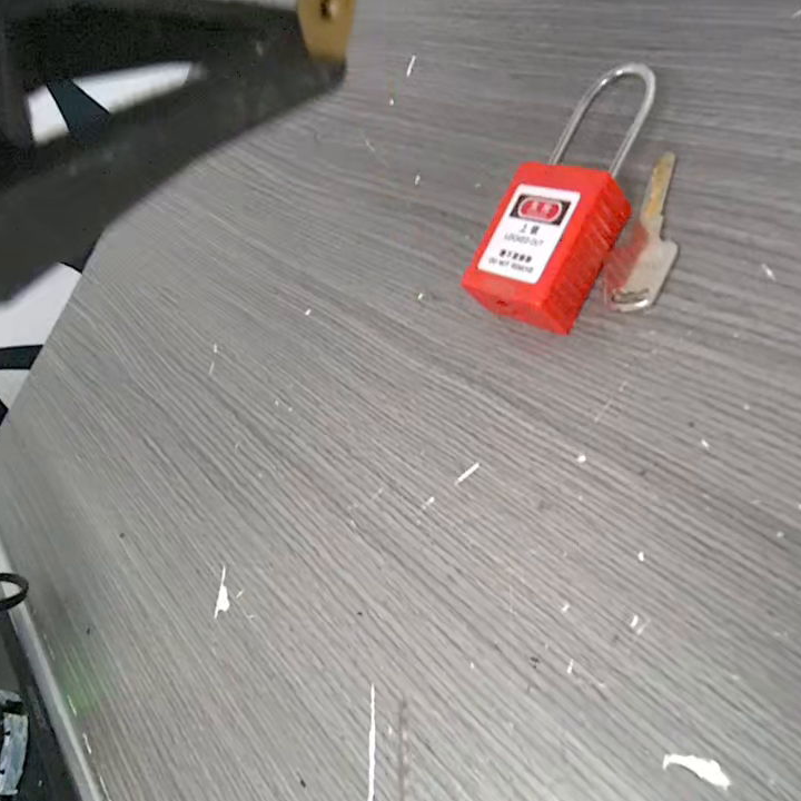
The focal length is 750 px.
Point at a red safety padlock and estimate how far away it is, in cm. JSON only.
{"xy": [563, 207], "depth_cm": 23.9}
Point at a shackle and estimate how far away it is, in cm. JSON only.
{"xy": [630, 68], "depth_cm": 25.2}
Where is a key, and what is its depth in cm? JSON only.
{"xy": [645, 254], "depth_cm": 23.6}
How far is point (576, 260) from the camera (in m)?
0.237
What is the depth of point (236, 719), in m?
0.294
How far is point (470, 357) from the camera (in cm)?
27.3
